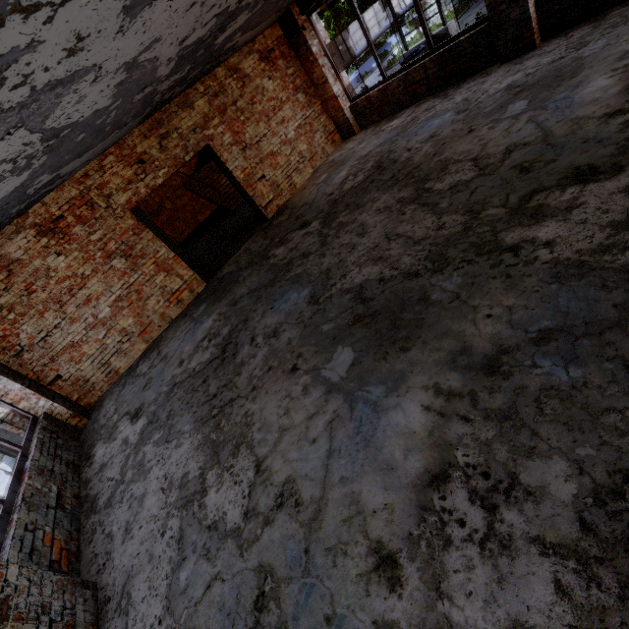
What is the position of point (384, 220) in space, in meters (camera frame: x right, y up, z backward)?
(1.00, 1.34, -4.49)

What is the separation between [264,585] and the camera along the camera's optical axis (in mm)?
2053

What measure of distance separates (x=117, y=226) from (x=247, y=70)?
16.1 feet

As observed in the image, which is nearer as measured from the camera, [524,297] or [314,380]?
[524,297]

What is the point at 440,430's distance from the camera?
2.06m

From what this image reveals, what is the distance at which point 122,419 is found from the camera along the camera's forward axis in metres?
5.20

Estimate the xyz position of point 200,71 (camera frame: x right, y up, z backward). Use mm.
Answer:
(-2308, 4903, -6340)

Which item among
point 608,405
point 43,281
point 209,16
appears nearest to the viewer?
point 608,405

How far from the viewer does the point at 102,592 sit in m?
2.85

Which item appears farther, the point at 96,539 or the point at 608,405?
the point at 96,539

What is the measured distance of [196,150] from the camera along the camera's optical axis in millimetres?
7160

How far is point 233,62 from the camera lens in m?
7.40

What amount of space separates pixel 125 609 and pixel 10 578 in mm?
912

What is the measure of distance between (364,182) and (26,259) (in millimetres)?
6389

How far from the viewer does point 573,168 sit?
2.97 meters

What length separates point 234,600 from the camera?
2.10m

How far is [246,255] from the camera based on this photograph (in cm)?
740

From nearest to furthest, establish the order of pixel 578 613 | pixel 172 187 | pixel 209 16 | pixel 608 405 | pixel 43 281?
pixel 578 613
pixel 608 405
pixel 209 16
pixel 43 281
pixel 172 187

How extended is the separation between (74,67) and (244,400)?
354 centimetres

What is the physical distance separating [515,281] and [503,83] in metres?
4.88

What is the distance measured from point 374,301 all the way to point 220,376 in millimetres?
2312

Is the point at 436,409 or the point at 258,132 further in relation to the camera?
the point at 258,132

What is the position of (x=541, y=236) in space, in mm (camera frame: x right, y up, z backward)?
(1911, 659, -2652)
